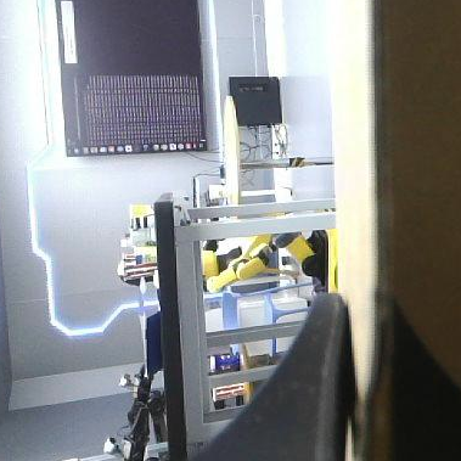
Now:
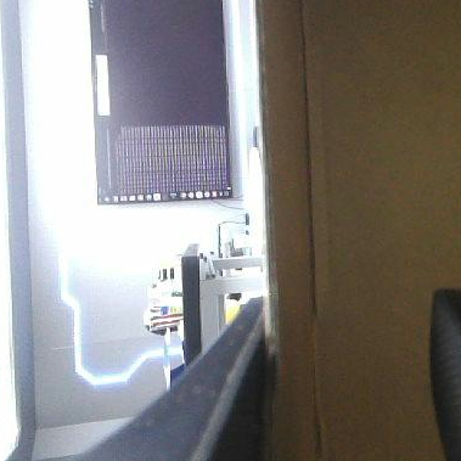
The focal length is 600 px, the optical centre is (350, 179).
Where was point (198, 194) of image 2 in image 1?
[172, 145]
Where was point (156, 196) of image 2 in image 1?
[127, 148]
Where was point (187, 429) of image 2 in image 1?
on the gripper
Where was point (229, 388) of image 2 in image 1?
on the gripper
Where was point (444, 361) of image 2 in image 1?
on the gripper
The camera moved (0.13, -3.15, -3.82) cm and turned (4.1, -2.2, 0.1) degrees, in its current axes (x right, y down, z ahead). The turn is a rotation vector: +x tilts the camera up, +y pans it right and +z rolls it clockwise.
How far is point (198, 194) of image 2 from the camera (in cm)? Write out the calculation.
Same point in image 1: (172, 145)
Lens distortion: small
Without the rotation = (172, 145) rotated by (-4.1, 2.2, -0.1) degrees = (197, 188)
Shift in y = 188 - 194 = -6 px, too small to triangulate
Depth by eye ≈ 401.3 cm
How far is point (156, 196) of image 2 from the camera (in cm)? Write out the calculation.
Same point in image 1: (127, 148)
Lens distortion: small
Without the rotation = (127, 148) rotated by (-4.1, 2.2, -0.1) degrees = (153, 191)
Shift in y = 191 - 196 = -5 px, too small to triangulate
Depth by eye ≈ 392.5 cm
